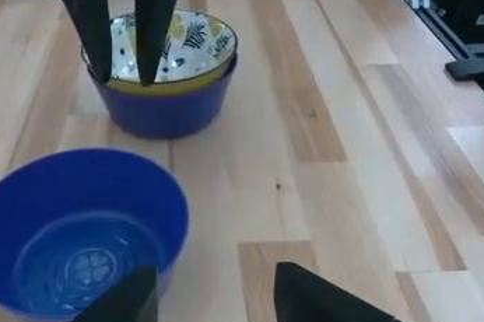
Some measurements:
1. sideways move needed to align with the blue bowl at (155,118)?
2.9 cm to the left
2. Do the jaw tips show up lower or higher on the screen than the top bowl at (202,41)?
lower
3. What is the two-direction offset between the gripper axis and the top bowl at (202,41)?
0.8 cm to the right and 5.7 cm up
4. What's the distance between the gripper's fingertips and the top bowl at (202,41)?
around 32.2 cm
